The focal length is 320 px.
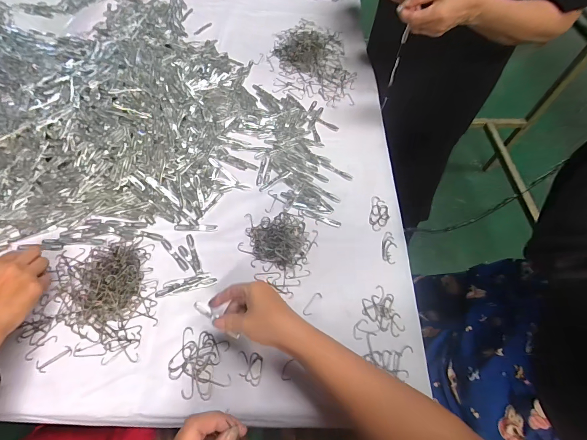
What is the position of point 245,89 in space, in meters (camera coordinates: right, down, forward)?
(-0.107, -0.292, 0.724)

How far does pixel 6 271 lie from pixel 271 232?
1.137 feet

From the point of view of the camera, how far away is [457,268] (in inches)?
58.81

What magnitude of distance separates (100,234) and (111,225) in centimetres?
2.2

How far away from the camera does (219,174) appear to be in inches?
23.30

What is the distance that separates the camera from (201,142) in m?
0.619

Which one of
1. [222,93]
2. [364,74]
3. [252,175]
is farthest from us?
[364,74]

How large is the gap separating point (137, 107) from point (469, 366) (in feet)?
2.346

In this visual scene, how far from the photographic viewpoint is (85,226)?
1.735ft

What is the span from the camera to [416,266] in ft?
5.728

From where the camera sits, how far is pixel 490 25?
1.794 ft

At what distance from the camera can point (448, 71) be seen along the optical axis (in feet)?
3.348

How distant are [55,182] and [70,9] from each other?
0.618 meters

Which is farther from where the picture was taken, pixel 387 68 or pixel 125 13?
pixel 125 13

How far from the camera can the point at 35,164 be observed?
1.785 ft

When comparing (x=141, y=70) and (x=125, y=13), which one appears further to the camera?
(x=125, y=13)

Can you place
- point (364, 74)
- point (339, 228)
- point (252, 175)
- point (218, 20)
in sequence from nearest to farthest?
point (339, 228), point (252, 175), point (364, 74), point (218, 20)

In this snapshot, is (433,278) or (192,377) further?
(433,278)

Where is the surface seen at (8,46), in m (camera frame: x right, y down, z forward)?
(-0.651, -0.398, 0.737)

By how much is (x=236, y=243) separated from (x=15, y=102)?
0.516m

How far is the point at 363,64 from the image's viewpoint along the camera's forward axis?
0.810m

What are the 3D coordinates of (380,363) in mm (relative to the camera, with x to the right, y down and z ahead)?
(118, 196, 440)

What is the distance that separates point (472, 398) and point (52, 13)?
1.261 m
